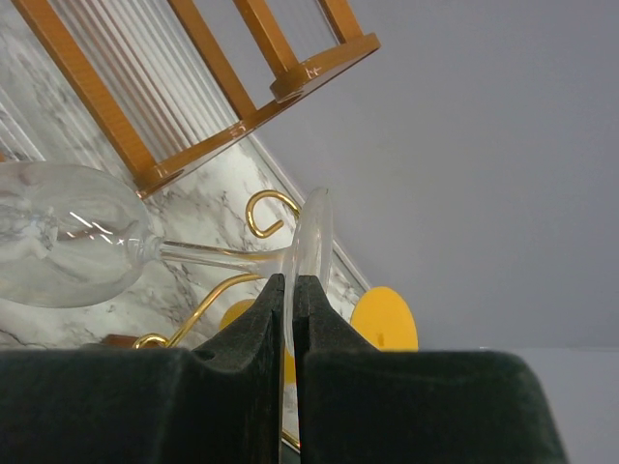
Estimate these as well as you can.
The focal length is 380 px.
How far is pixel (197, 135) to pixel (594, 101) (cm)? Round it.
approx. 45 centimetres
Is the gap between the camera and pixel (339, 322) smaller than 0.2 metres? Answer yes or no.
yes
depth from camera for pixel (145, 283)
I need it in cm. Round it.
approx. 43 centimetres
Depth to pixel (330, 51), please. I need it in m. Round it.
approx. 0.22 metres
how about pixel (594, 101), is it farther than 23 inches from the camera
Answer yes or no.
no
